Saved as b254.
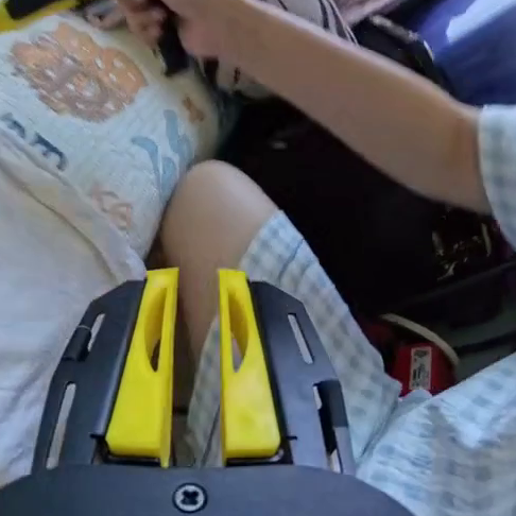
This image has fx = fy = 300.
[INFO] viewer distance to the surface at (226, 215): 32 cm
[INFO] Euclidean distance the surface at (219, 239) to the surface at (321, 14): 47 cm
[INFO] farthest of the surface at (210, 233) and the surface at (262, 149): the surface at (262, 149)
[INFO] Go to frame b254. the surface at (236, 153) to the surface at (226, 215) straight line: 30 cm
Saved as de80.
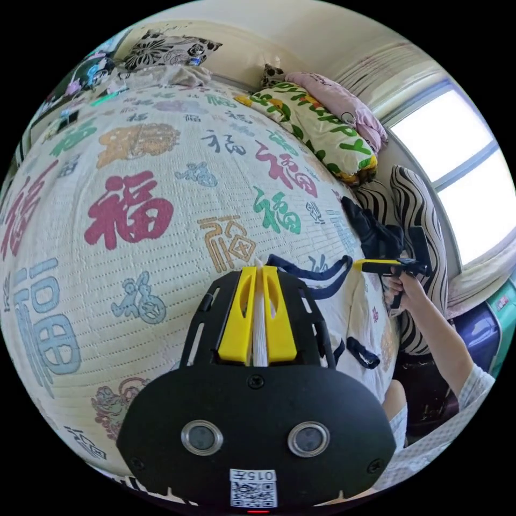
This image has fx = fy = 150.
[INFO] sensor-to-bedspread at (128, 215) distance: 15 cm
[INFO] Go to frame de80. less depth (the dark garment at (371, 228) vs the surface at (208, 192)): the surface at (208, 192)
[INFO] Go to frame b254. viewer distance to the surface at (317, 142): 53 cm
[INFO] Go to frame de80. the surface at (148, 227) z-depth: 16 cm
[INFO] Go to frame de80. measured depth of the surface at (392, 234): 44 cm
